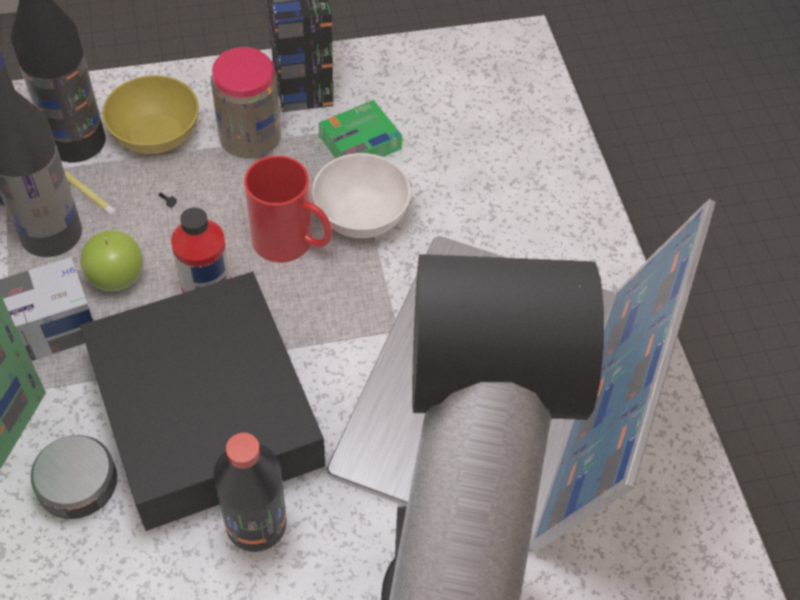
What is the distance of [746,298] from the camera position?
211.5cm

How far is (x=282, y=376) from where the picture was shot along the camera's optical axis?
1202 mm

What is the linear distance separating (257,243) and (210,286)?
0.11 meters

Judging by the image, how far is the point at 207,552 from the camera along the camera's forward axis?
116.0 centimetres

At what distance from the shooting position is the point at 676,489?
3.998 feet

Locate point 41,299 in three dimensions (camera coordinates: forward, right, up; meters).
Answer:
(1.238, -0.396, 0.001)

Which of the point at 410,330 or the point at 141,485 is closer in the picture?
the point at 141,485

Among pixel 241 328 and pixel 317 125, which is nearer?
pixel 241 328

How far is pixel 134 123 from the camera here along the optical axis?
148.1 cm

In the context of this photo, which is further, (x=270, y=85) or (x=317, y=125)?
(x=317, y=125)

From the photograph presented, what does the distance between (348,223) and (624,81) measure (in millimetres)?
1223

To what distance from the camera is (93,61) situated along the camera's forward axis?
240.4 cm

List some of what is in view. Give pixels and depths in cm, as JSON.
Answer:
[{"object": "box", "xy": [360, 132], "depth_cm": 145.4}, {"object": "can", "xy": [74, 476], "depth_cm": 116.5}]

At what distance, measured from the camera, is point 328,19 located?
4.561ft

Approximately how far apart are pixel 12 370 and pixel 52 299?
0.349ft

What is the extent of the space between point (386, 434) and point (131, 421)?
0.896 feet

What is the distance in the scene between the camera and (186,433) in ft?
3.81

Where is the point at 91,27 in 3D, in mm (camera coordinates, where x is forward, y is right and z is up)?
(2462, -678, 599)
